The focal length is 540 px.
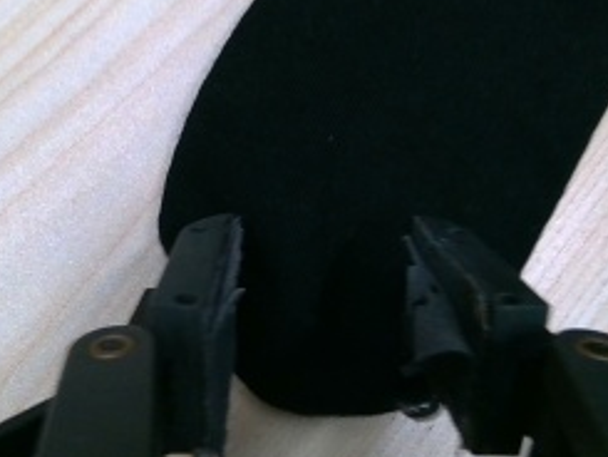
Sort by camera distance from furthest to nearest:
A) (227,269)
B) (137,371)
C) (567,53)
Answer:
1. (567,53)
2. (227,269)
3. (137,371)

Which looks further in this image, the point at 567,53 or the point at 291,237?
the point at 567,53

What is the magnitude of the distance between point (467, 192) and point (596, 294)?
44mm

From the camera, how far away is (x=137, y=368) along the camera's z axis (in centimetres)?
6.2

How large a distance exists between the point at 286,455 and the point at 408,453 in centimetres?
2.6

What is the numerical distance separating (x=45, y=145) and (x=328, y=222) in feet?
0.22

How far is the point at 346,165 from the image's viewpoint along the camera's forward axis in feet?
0.35

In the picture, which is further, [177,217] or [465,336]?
[177,217]

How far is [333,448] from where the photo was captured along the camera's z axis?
11.3 centimetres

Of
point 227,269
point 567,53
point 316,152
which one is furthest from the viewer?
point 567,53

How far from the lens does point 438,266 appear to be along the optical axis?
87 mm

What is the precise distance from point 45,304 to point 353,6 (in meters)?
0.09

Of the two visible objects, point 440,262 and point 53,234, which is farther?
point 53,234

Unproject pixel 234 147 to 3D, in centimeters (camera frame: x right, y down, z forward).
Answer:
(-1.4, -1.6, 10.4)

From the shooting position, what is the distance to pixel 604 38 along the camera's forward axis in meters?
0.14

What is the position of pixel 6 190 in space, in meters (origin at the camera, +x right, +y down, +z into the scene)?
(-0.065, -0.008, 0.114)

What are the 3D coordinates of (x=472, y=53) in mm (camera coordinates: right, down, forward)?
(37, -38, 120)

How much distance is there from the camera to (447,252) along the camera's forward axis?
0.09m

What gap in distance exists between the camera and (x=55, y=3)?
0.12 meters

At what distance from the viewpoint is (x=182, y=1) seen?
0.13m

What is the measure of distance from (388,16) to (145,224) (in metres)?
0.07

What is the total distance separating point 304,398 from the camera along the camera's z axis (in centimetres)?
10.9
